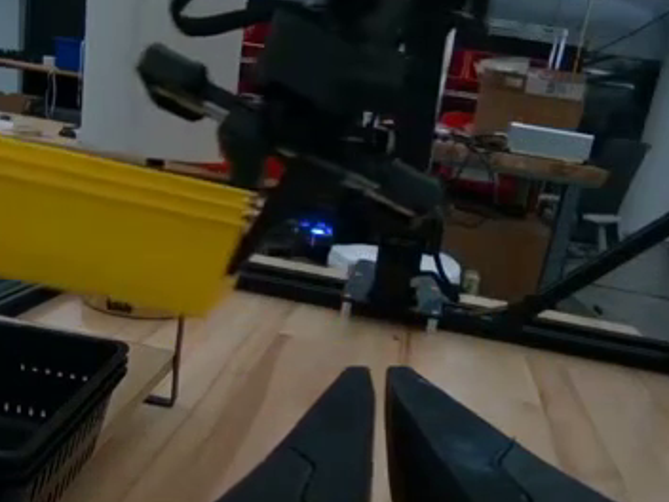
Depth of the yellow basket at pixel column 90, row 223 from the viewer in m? 0.322
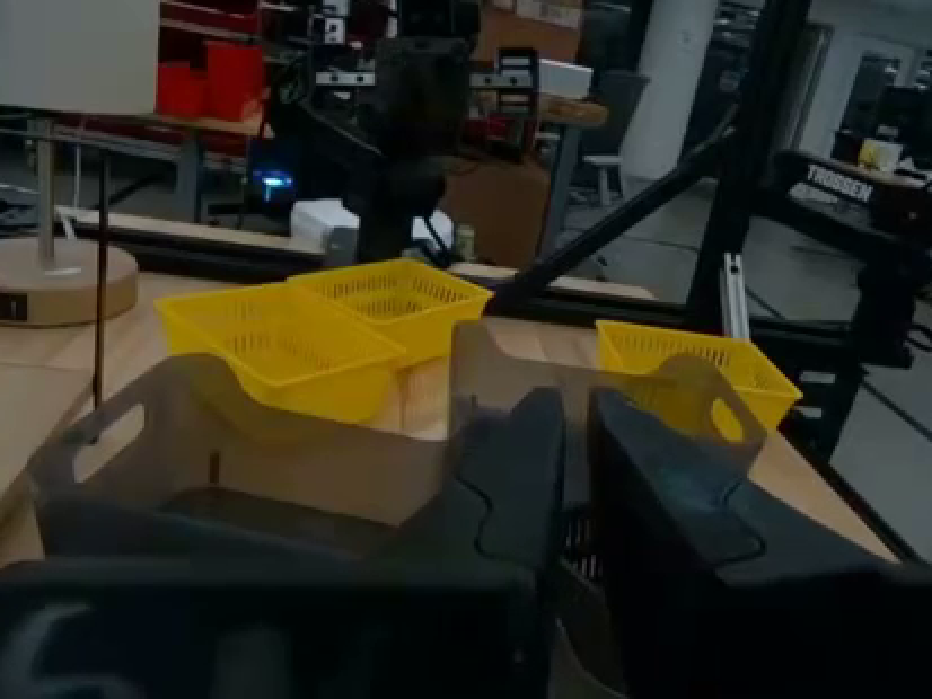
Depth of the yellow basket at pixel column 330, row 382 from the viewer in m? 0.476
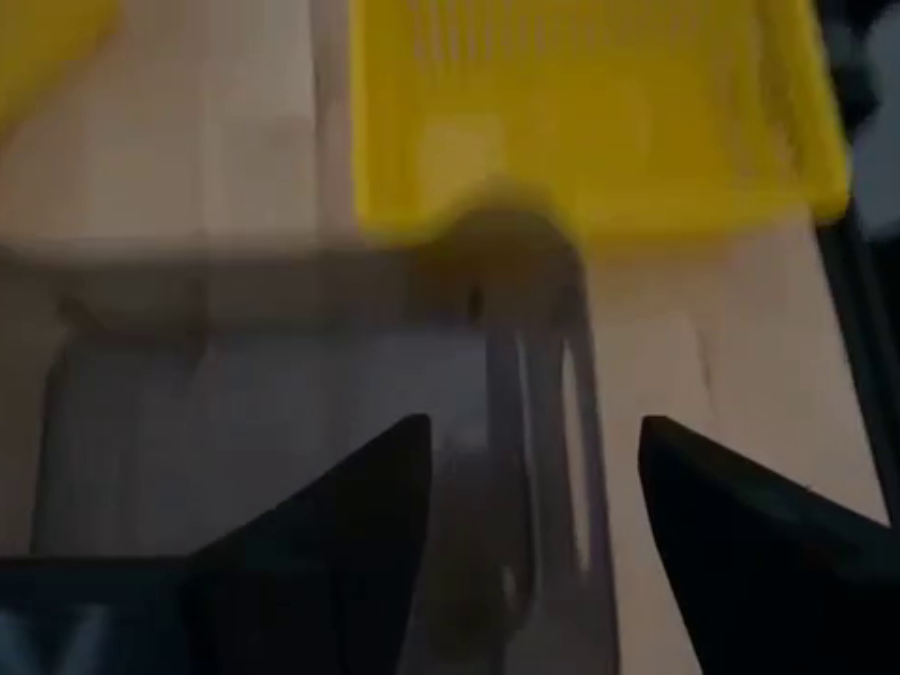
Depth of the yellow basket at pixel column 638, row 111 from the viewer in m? 0.249
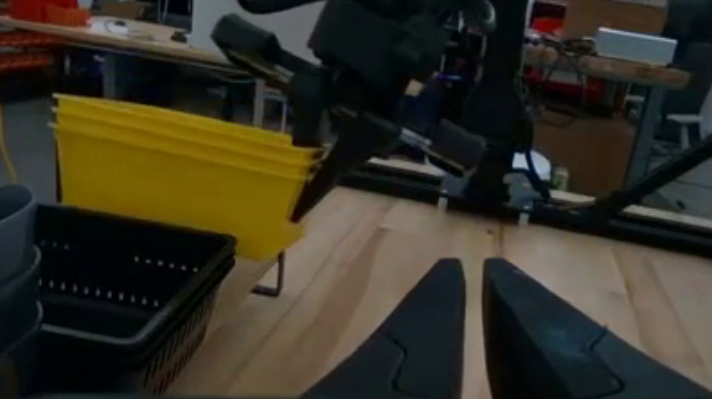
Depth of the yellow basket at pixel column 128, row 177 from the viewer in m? 0.351
